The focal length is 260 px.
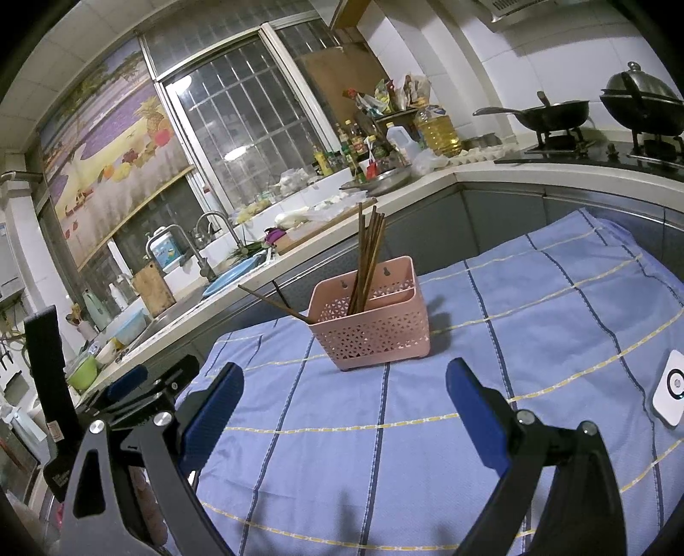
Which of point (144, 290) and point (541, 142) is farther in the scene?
point (144, 290)

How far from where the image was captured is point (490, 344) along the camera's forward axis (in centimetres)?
31.8

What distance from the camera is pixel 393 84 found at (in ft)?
3.304

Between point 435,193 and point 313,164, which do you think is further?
point 313,164

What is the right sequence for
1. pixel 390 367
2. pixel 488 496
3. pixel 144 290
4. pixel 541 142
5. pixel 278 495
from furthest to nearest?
1. pixel 144 290
2. pixel 541 142
3. pixel 390 367
4. pixel 278 495
5. pixel 488 496

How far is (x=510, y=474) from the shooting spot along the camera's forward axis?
0.042 meters

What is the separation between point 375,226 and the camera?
1.279 ft

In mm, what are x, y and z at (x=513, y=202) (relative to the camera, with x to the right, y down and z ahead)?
(514, -275, 648)

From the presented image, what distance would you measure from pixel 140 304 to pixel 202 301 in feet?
2.547

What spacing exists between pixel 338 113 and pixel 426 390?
1425 mm

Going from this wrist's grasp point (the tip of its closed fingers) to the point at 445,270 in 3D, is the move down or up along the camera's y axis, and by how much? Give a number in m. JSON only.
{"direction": "up", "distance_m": 0.086}

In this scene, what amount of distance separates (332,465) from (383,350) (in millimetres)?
177

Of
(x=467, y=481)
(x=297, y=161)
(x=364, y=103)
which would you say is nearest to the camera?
(x=467, y=481)

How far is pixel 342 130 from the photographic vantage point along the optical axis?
123.5cm

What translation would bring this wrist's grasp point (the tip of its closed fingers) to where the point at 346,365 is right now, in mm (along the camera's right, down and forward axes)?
(3, 76, 275)

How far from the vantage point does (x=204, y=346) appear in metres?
0.823

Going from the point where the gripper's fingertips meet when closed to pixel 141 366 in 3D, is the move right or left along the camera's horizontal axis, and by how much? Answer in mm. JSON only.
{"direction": "left", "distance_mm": 219}

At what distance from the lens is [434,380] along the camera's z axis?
320 millimetres

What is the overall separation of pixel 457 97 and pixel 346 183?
0.752 m

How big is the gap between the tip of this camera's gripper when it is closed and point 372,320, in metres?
0.217

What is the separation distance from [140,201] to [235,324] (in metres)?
1.008

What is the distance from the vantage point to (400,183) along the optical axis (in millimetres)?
963

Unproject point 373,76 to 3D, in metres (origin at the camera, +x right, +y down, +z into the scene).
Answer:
(0.174, -1.278, 1.157)

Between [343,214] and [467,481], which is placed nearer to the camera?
[467,481]

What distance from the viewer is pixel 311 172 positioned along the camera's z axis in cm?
126.8

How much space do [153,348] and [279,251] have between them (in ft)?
1.974

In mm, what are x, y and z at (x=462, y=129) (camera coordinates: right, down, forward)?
(582, -804, 1015)
